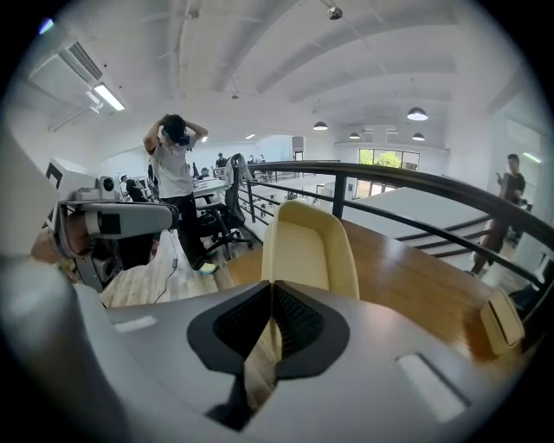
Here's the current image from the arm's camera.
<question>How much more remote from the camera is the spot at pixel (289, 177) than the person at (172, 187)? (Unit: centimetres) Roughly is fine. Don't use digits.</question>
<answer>three hundred eighty-one centimetres</answer>
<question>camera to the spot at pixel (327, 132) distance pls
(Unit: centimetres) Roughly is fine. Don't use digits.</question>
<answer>five hundred twelve centimetres</answer>
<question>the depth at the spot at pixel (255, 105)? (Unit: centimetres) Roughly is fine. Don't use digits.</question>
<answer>three hundred fifty-five centimetres</answer>
